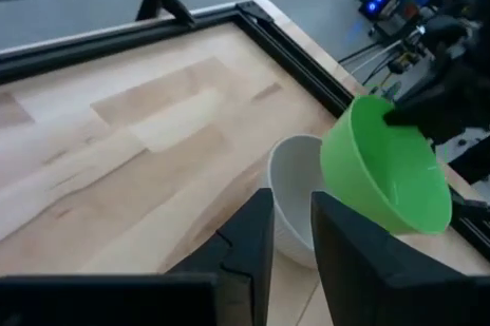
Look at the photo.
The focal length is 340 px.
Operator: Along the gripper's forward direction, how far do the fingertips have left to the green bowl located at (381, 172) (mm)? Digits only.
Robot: 191
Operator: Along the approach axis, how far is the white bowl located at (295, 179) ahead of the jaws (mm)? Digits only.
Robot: 268
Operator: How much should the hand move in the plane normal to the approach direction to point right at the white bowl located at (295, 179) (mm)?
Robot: right: 28, down: 120
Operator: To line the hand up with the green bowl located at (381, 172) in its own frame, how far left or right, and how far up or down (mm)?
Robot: right: 100, down: 76
